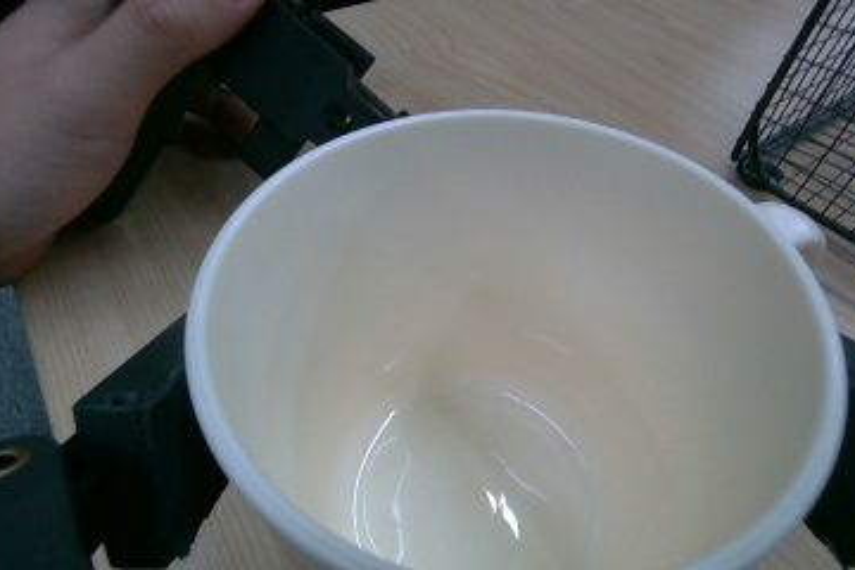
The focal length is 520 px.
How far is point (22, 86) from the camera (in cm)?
14.9
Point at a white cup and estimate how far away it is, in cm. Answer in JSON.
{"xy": [509, 357], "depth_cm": 13.2}
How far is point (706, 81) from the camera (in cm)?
30.2
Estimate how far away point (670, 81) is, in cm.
30.0
